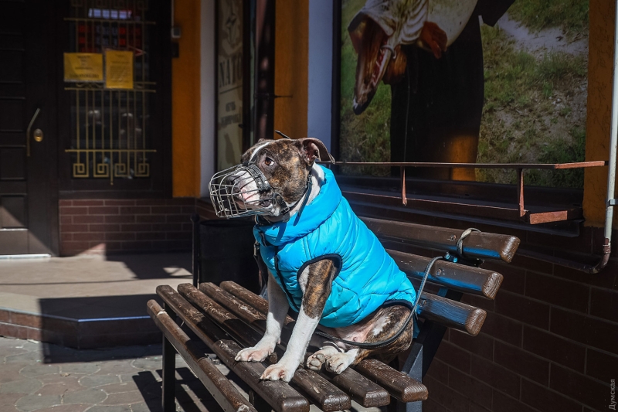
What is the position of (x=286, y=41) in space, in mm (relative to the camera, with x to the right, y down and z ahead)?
(-196, -1416, 5508)

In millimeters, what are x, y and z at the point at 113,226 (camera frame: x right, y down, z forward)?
(-2397, 246, 7836)

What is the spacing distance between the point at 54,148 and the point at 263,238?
5958 millimetres

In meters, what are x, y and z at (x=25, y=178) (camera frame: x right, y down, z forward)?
(-3.31, -0.33, 7.49)

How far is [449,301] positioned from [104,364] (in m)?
2.90

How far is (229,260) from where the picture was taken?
15.0 feet

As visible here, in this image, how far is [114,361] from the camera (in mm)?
4535

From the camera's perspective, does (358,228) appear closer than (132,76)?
Yes

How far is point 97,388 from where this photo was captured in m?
4.00

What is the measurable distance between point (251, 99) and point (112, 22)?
229 cm

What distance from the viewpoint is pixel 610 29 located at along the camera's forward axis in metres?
2.57

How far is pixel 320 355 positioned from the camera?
2.31m

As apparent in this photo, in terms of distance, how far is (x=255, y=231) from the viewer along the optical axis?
244 cm

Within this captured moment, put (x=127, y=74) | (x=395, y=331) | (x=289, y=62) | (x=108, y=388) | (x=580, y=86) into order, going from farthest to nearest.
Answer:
(x=127, y=74) > (x=289, y=62) > (x=108, y=388) > (x=580, y=86) > (x=395, y=331)

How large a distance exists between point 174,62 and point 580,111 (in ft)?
19.5

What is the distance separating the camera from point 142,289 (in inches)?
228

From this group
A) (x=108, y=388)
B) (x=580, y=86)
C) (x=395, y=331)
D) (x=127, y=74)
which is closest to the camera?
(x=395, y=331)

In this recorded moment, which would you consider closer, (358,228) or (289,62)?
(358,228)

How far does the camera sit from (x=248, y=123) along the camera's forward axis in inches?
266

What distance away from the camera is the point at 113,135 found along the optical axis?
25.7 feet

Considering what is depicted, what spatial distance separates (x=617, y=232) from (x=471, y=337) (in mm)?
1107

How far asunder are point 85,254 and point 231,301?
5002 millimetres

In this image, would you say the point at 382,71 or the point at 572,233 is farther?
the point at 382,71
